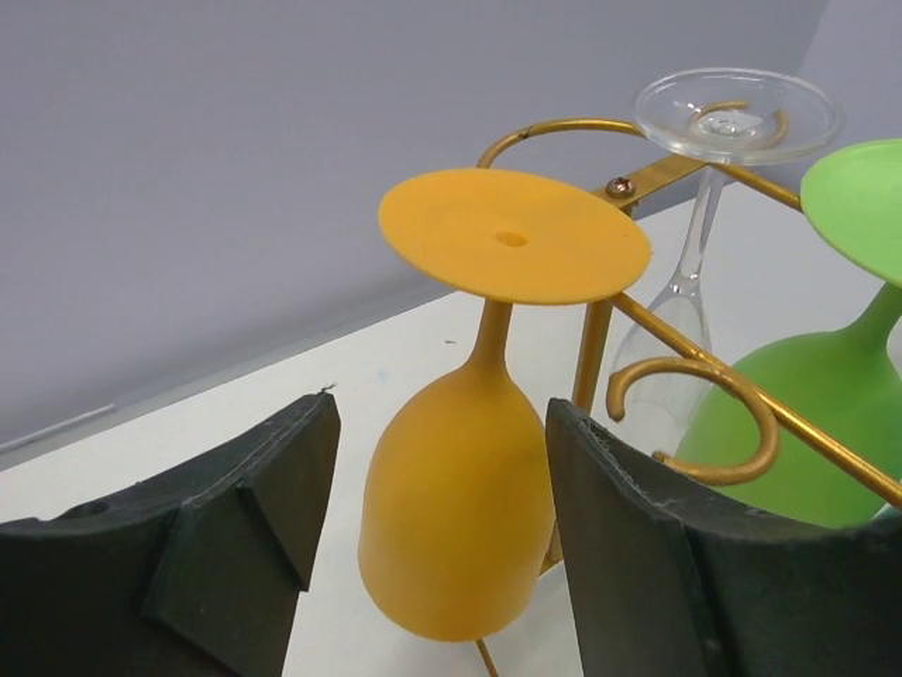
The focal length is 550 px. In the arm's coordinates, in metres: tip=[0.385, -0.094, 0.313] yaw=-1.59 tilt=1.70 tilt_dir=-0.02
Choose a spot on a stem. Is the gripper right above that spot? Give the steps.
Stem: pixel (712, 179)
Going straight down, the gripper lands at: (444, 500)
Offset right in the picture: about 0.098 m
Offset up in the picture: about 0.094 m
Picture right, in the arm's axes = (cos(yaw), sin(yaw)) = (cos(-1.59), sin(-1.59)) = (-0.019, -1.000)
Picture up, in the arm's axes = (-sin(yaw), cos(yaw)) = (1.000, -0.019)
Move = offset right * picture right + offset up * picture up = 0.098 * (-0.019, -1.000) + 0.094 * (1.000, -0.019) = (0.092, -0.100) m
Target = tip + move = (0.385, -0.094) + (0.092, -0.100) = (0.477, -0.194) m
Distance to move = sqrt(0.092^2 + (-0.100)^2) = 0.136 m
Lined up (within 0.02 m)? 0.136 >= 0.02, so no
